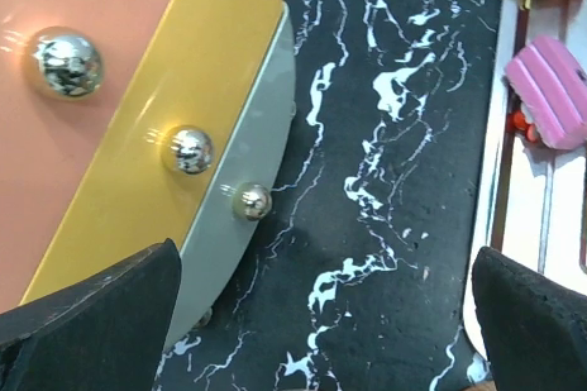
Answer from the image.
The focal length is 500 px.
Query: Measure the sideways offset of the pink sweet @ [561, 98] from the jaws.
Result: 13.7 cm to the right
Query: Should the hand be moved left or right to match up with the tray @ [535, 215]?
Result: Right
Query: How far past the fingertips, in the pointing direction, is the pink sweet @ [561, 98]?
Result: Approximately 15.0 cm
